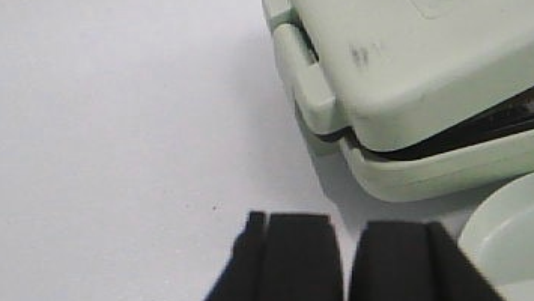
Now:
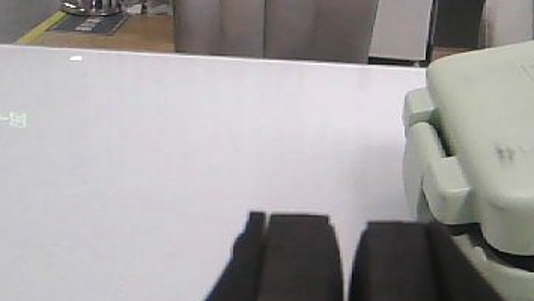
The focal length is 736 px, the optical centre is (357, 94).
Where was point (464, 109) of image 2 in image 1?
[317, 6]
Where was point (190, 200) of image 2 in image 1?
[81, 156]
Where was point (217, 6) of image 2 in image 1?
out of view
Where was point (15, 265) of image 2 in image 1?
out of view
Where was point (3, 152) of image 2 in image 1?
out of view
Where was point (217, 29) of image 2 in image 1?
out of view
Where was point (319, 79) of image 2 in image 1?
out of view
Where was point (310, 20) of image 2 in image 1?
out of view
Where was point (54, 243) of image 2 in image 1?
out of view
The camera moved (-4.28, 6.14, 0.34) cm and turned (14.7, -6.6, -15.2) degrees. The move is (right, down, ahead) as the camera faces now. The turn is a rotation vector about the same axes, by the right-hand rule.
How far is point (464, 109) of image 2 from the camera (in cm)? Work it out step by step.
Same point in image 1: (317, 6)
Lens distortion: small
Corrected for the turn = (317, 6) rotated by (-14.7, 6.6, 15.2) degrees = (401, 198)
Disparity in y = 198 - 109 = 89 px
Pixels from centre = 198 - 94 = 104 px
Depth = (focal length * move down - pixels from centre * move ahead) / disparity = (736 * 6.14 - 104 * 0.34) / 89 = (4519.04 - 35.36) / 89 = 4483.68 / 89 = 50.4 cm
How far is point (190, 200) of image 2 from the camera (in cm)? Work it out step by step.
Same point in image 1: (81, 156)
Lens distortion: small
Corrected for the turn = (81, 156) rotated by (-14.7, 6.6, 15.2) degrees = (132, 280)
Disparity in y = 280 - 200 = 80 px
Pixels from centre = 280 - 94 = 186 px
Depth = (focal length * move down - pixels from centre * move ahead) / disparity = (736 * 6.14 - 186 * 0.34) / 80 = (4519.04 - 63.24) / 80 = 4455.8 / 80 = 55.7 cm
